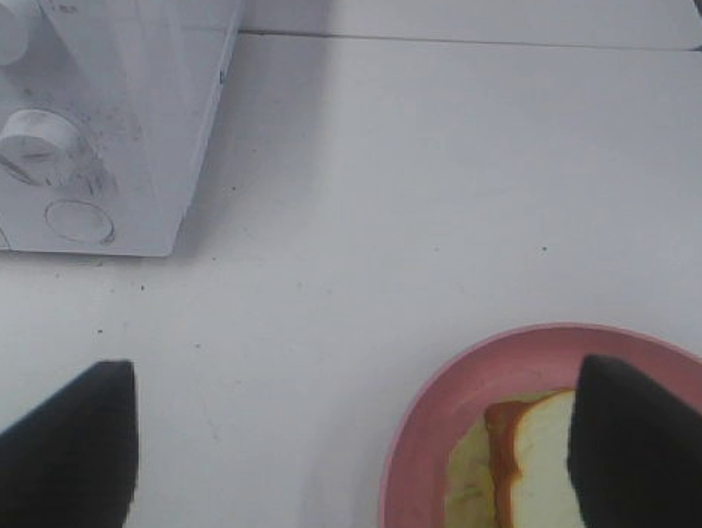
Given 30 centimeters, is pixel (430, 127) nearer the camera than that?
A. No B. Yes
A
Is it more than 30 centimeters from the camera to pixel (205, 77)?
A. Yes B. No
A
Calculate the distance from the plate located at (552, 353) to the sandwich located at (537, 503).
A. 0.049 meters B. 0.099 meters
B
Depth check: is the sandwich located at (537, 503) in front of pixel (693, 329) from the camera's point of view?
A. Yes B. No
A
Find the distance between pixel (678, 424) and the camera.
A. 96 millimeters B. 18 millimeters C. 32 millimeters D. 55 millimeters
A
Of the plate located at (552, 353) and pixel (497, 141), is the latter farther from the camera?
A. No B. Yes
B
